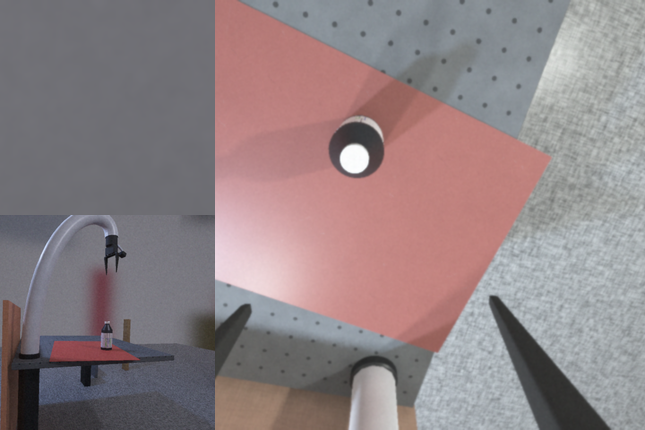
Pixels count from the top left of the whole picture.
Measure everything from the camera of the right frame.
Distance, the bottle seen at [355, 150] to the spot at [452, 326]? 42 cm
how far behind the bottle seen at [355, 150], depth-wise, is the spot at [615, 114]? 90 cm
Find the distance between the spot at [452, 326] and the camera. 69 cm
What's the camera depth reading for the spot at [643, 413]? 181 cm
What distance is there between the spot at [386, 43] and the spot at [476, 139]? 19 cm
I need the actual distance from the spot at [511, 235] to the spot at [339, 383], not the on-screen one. 88 cm
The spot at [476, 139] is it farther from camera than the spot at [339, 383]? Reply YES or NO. NO
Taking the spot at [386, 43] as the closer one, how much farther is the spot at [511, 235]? 88 cm
